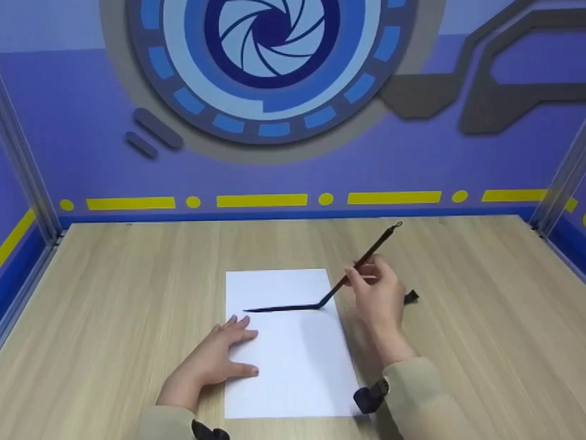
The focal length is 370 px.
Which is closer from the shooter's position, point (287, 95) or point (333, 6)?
point (333, 6)

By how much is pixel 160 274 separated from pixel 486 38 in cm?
77.5

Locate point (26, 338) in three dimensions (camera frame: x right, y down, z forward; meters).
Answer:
(-0.481, 0.216, 0.617)

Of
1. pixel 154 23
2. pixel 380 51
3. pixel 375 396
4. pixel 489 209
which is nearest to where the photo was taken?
pixel 375 396

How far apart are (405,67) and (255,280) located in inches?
20.14

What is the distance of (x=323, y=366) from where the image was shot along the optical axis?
2.092ft

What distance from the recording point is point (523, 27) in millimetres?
730

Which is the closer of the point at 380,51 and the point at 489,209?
the point at 380,51

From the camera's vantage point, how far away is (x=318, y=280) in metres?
0.796

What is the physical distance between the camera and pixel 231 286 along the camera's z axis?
0.756 metres

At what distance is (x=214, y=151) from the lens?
813 mm

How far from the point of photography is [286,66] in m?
0.718

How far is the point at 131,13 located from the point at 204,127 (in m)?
0.252

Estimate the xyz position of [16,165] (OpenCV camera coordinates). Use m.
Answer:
(-0.602, -0.117, 0.727)

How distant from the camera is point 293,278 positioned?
792mm

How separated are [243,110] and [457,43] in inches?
16.28

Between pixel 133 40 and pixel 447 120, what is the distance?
655mm

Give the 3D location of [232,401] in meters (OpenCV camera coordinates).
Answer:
(-0.094, 0.280, 0.578)

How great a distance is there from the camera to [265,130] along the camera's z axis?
2.603ft

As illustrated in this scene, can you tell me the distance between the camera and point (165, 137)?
2.540 ft

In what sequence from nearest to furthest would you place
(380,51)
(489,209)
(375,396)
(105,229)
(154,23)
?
1. (375,396)
2. (154,23)
3. (380,51)
4. (105,229)
5. (489,209)

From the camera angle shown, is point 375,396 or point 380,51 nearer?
point 375,396

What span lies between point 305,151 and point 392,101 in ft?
0.666
